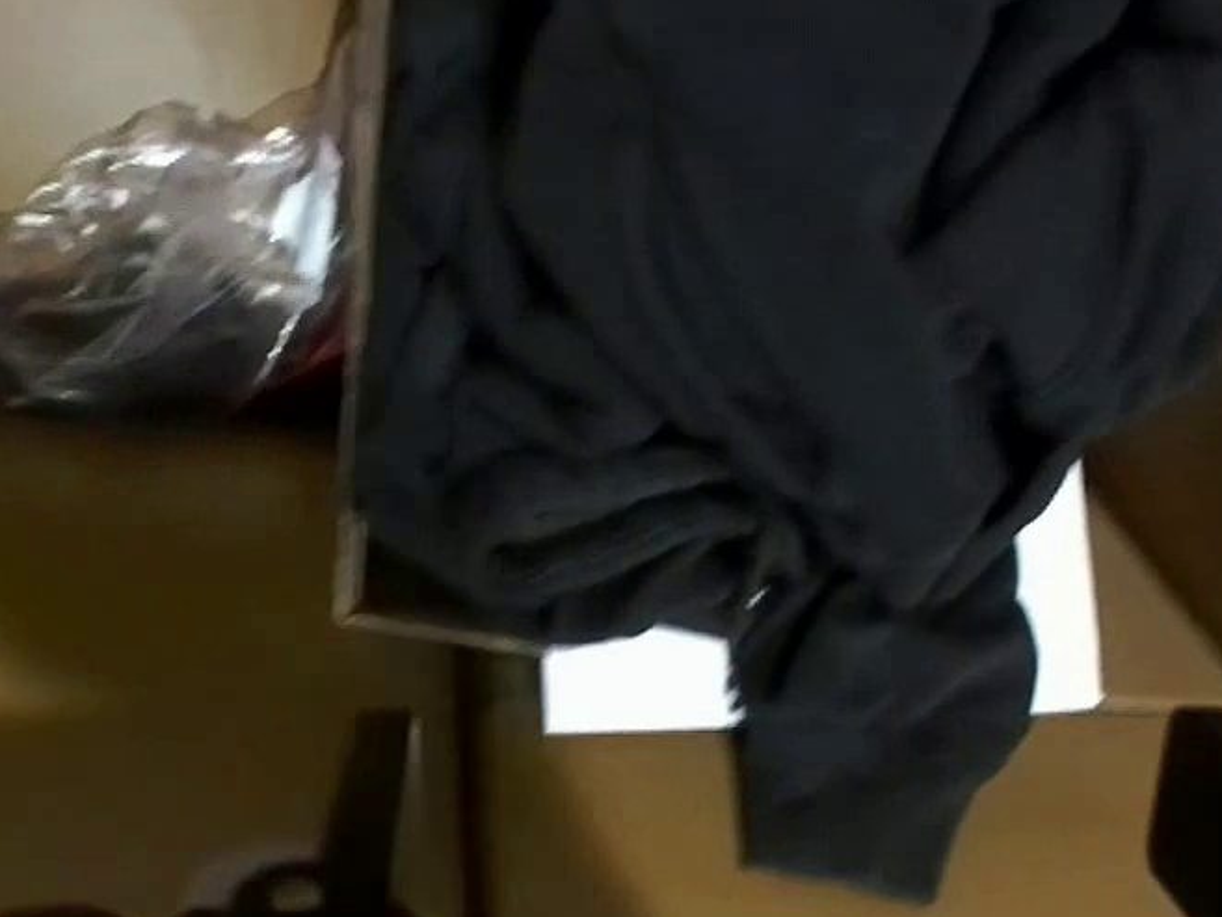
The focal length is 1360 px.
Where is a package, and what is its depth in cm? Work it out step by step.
Pixel: (140, 300)
Edge pixels: (101, 137), (196, 415)
Span in the image = √((196 - 101)² + (415 - 137)²) = 294 px
True span ≈ 13.6 cm
Depth = focal length × true span / span in the image = 1360 × 13.6 / 294 = 62.9 cm
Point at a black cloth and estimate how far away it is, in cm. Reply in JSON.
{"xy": [836, 225], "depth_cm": 38.8}
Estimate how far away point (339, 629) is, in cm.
57.4
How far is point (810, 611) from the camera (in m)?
0.519
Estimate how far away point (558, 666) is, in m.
0.537
